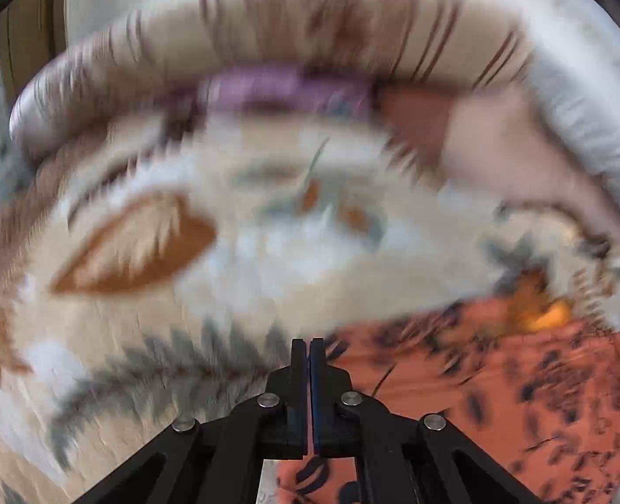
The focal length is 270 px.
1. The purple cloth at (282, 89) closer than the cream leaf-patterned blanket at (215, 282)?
No.
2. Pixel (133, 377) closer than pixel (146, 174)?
Yes.
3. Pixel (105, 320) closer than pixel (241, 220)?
Yes.
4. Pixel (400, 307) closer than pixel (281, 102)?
Yes.
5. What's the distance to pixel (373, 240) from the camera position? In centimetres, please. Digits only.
22.8
